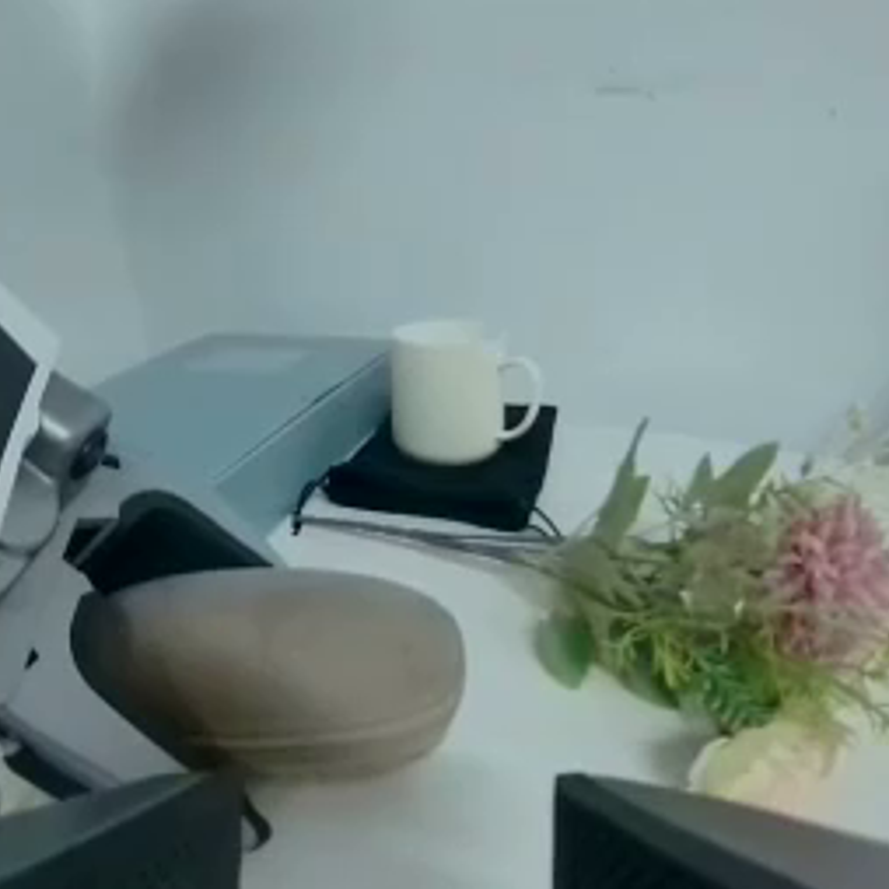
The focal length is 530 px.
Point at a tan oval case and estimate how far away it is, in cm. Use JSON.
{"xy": [278, 666], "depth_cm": 16.3}
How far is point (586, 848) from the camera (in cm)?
8.1
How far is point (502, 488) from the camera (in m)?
0.338
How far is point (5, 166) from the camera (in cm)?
42.1
